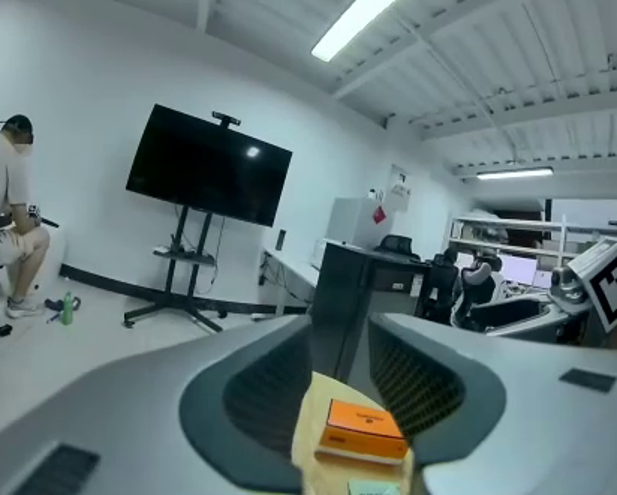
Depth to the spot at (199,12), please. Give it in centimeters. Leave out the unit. 258
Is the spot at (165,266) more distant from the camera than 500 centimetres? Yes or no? No.
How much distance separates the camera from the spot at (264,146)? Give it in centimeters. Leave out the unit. 309
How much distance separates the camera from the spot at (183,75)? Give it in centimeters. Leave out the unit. 319
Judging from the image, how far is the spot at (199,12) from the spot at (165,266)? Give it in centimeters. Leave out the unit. 439
